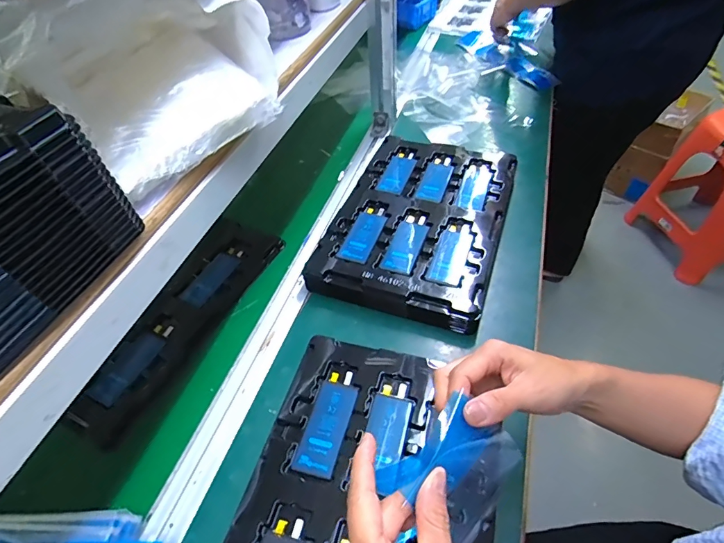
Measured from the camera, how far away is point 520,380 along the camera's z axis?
1.020 feet

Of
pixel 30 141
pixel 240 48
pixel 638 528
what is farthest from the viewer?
pixel 638 528

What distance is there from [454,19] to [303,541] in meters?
1.186

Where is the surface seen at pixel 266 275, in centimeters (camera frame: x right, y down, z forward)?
(-13.4, 0.6, 59.2)

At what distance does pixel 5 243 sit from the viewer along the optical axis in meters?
0.242

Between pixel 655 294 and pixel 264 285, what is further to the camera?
pixel 655 294

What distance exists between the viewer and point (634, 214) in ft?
4.959

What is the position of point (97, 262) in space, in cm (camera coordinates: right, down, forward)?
(-18.5, -0.6, 30.0)

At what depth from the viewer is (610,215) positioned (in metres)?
1.554

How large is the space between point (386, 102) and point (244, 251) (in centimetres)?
39.1

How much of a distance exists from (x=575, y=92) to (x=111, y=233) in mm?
997

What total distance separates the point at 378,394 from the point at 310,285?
18.0cm

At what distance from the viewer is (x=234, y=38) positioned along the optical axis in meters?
0.420

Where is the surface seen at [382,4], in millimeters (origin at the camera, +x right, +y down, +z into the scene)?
(32, -413, 642)

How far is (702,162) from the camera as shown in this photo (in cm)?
125.5

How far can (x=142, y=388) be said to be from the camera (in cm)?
48.9

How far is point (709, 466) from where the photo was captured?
33.5 cm

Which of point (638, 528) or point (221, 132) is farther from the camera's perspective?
point (638, 528)

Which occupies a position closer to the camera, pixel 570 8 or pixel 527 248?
pixel 527 248

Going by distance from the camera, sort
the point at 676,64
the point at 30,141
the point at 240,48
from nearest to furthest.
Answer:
1. the point at 30,141
2. the point at 240,48
3. the point at 676,64

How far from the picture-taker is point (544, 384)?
12.34 inches

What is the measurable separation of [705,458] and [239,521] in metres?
0.413

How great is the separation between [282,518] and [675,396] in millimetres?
381
